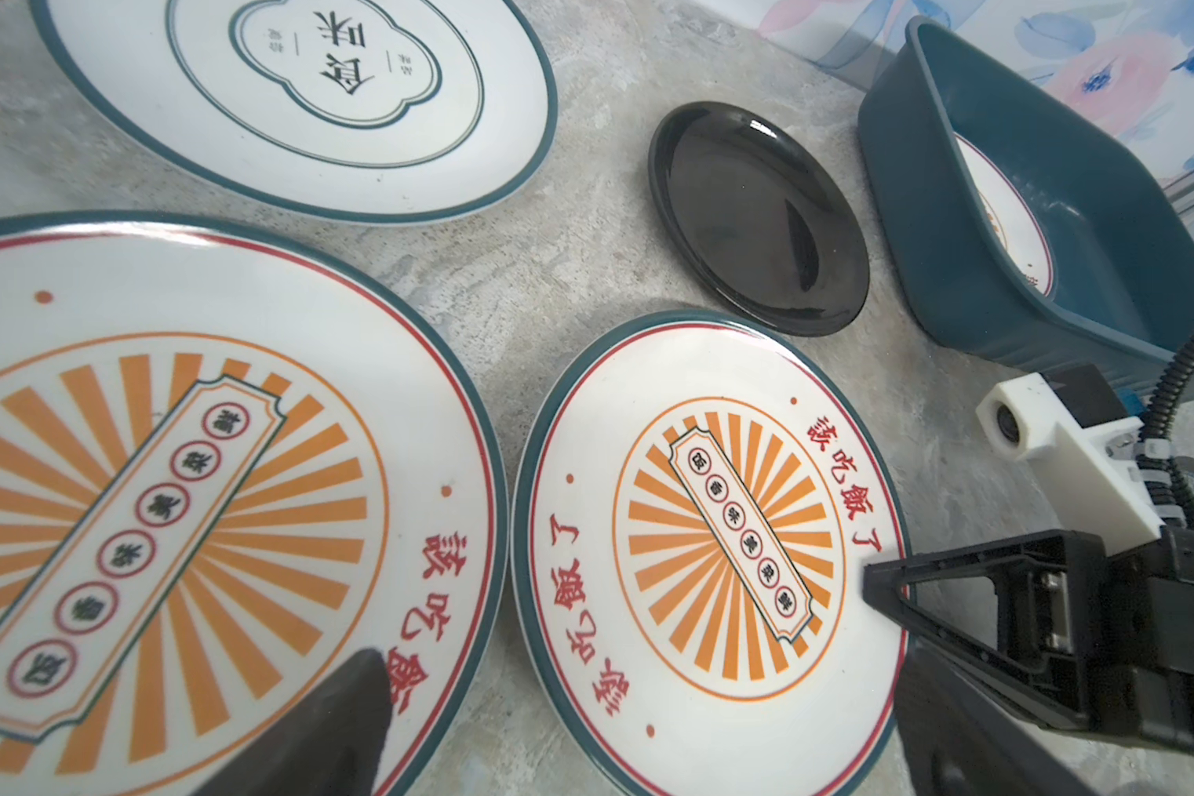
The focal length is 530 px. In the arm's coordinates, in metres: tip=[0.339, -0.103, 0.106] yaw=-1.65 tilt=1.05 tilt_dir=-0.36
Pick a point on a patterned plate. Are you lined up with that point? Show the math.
Patterned plate: at (704, 503)
Spot straight below the gripper: (534, 678)
Error right in the image ≈ 0.069 m
Error up in the image ≈ 0.061 m
Image right, in the arm's axes = (cos(yaw), sin(yaw)) = (cos(-1.65), sin(-1.65)) = (-0.079, -0.997)
Image up, in the arm's axes = (-sin(yaw), cos(yaw)) = (0.997, -0.079)
Move = error right · image right + error up · image up = 0.069 · (-0.079, -0.997) + 0.061 · (0.997, -0.079) = (0.055, -0.074) m
Target = tip + move = (0.339, -0.103) + (0.055, -0.074) = (0.394, -0.177) m
Length of the move = √(0.055² + (-0.074)²) = 0.092 m
Lined up (within 0.02 m)? 0.092 ≥ 0.02, so no
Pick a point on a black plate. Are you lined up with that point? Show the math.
Black plate: at (757, 216)
Spot straight below the gripper: (534, 678)
Error right in the image ≈ 0.112 m
Error up in the image ≈ 0.229 m
Image right, in the arm's axes = (cos(yaw), sin(yaw)) = (cos(-1.65), sin(-1.65)) = (-0.079, -0.997)
Image up, in the arm's axes = (-sin(yaw), cos(yaw)) = (0.997, -0.079)
Move = error right · image right + error up · image up = 0.112 · (-0.079, -0.997) + 0.229 · (0.997, -0.079) = (0.219, -0.130) m
Target = tip + move = (0.339, -0.103) + (0.219, -0.130) = (0.558, -0.233) m
Length of the move = √(0.219² + (-0.130)²) = 0.255 m
Lined up (within 0.02 m)? 0.255 ≥ 0.02, so no
